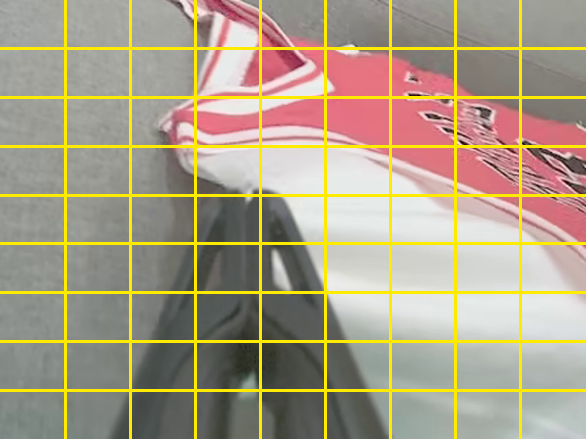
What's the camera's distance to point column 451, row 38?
Around 53.1 cm.
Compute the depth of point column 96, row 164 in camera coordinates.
Close to 21.8 cm.
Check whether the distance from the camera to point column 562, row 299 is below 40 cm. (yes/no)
yes
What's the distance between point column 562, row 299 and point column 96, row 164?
They're about 15.2 cm apart.
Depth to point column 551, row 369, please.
Depth: 17.3 cm.
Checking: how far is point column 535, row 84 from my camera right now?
Approximately 57.5 cm.
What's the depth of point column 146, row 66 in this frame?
26.8 cm.
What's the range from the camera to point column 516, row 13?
Estimated at 56.9 cm.
